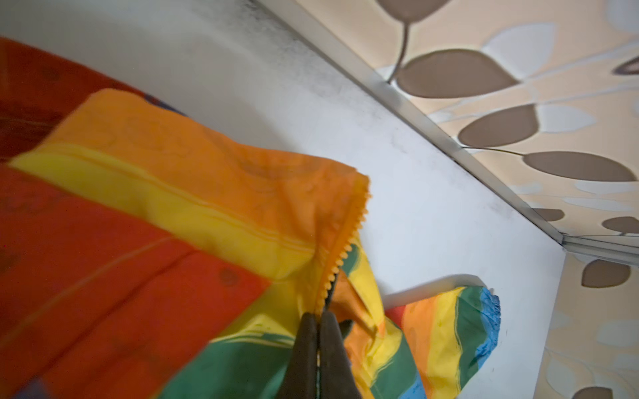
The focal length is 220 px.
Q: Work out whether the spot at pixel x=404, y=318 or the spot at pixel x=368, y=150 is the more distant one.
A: Comparing the spot at pixel x=368, y=150 and the spot at pixel x=404, y=318, the more distant object is the spot at pixel x=404, y=318.
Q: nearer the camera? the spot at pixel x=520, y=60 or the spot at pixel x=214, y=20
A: Between the spot at pixel x=520, y=60 and the spot at pixel x=214, y=20, the one more in the foreground is the spot at pixel x=214, y=20.
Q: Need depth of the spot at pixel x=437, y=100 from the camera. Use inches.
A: The spot at pixel x=437, y=100 is at a depth of 9.8 inches.
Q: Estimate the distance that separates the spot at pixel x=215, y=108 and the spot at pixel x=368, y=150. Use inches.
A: The 3D distance between the spot at pixel x=215, y=108 and the spot at pixel x=368, y=150 comes to 5.4 inches.
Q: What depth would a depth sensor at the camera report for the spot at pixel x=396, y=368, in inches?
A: Relative to the camera, the spot at pixel x=396, y=368 sits at a depth of 8.4 inches.
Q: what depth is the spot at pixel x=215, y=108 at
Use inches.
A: From where the picture was taken, the spot at pixel x=215, y=108 is about 6.0 inches away.
